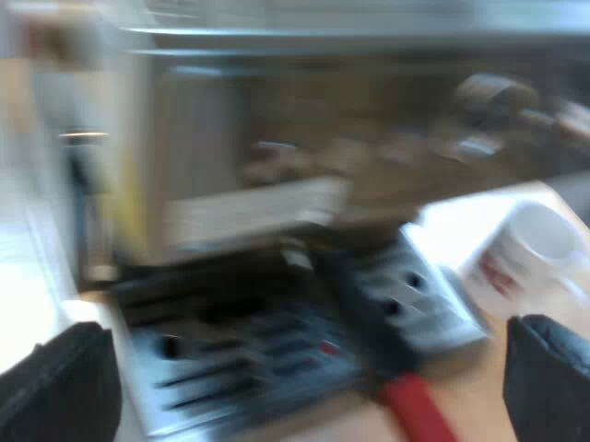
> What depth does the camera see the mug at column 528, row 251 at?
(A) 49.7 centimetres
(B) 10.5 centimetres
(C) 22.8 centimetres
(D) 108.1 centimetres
A
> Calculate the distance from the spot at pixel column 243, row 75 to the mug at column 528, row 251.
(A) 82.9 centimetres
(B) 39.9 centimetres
B
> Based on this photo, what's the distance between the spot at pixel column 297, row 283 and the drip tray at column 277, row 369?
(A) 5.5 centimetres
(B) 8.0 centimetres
B
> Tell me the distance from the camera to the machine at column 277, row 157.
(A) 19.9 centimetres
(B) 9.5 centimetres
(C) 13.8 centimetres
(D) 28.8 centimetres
A
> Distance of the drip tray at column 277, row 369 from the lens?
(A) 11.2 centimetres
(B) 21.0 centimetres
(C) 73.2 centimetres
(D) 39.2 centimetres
D
